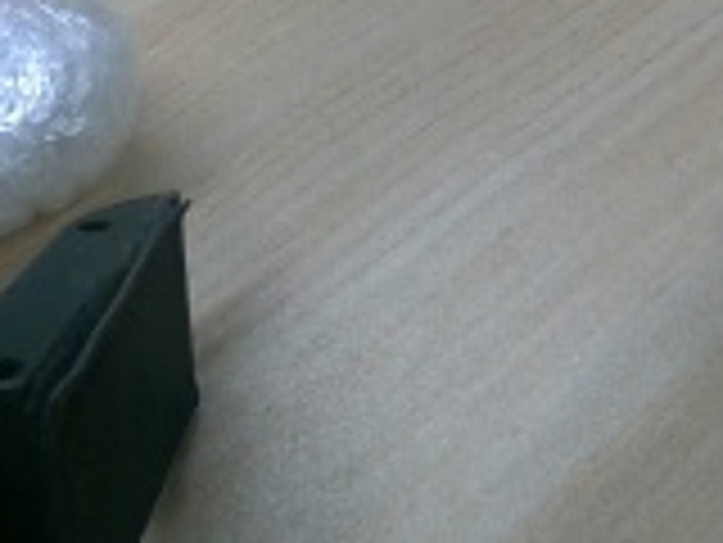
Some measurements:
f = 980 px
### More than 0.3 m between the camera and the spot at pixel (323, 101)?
No

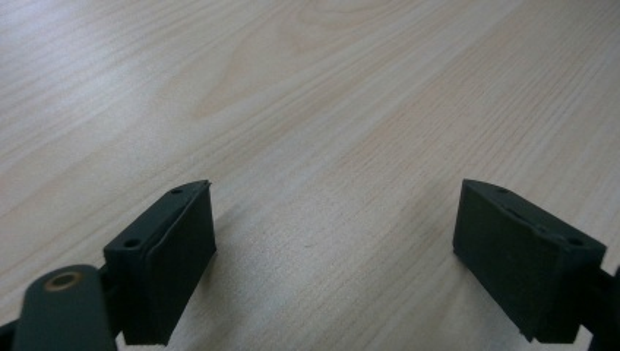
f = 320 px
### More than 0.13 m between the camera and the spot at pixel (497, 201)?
No

